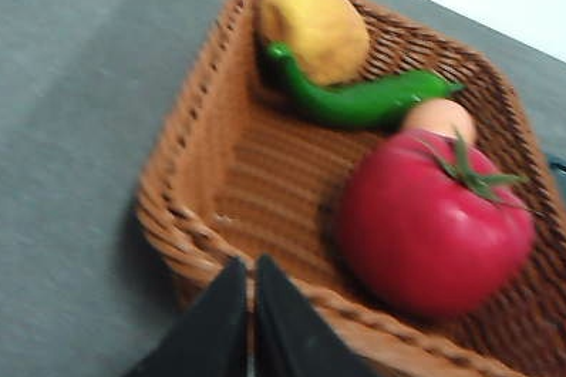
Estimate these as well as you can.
- Find a green pepper and give the pixel.
- <361, 97>
- please estimate depth for the yellow-brown oblong fruit
Reply in plain English.
- The estimated depth of the yellow-brown oblong fruit from the camera is 35.7 cm.
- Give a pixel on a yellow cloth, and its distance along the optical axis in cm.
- I can't spot any yellow cloth.
- Locate the tomato and estimate the distance from the camera (cm).
- <433, 222>, 25.2 cm
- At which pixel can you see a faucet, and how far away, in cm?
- I don't see the faucet anywhere in the frame.
